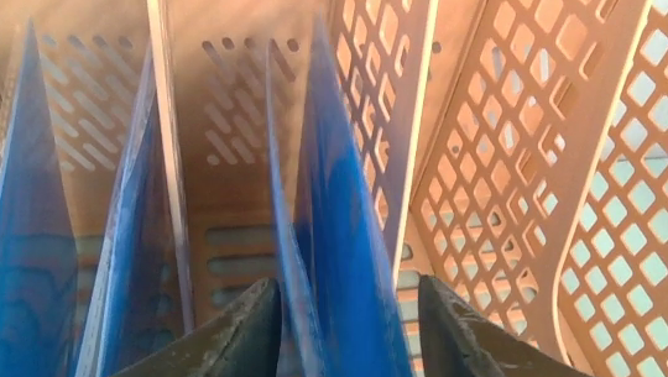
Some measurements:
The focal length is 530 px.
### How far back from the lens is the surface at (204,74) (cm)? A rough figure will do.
28

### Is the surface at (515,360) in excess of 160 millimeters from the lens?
no

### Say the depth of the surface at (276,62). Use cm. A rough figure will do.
28

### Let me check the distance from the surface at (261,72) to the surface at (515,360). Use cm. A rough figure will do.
23

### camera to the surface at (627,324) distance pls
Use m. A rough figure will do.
0.29

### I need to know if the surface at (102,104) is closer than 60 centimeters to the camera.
yes

